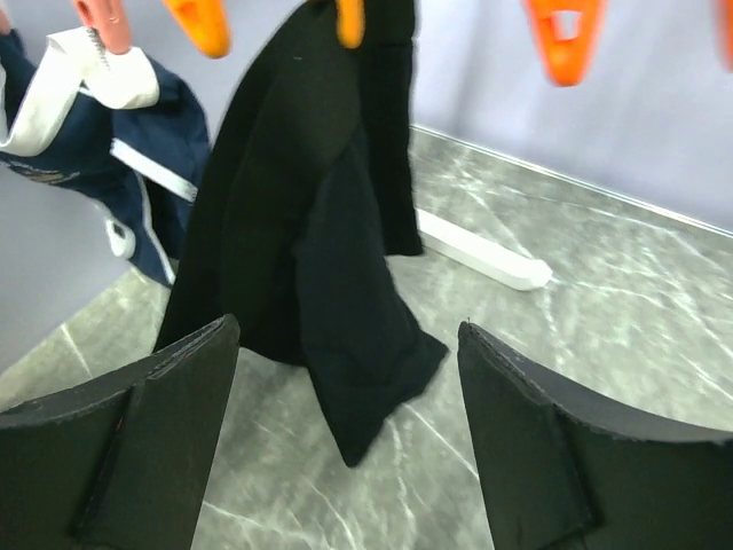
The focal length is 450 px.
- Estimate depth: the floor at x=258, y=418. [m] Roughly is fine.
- 0.36 metres
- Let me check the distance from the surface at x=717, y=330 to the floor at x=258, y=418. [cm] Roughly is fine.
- 44 centimetres
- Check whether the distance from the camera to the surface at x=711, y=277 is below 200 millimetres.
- Nope
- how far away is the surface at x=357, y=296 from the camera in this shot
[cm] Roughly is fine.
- 24 centimetres
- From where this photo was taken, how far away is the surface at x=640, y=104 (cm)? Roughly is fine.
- 54 centimetres
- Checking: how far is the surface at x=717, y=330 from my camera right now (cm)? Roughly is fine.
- 44 centimetres
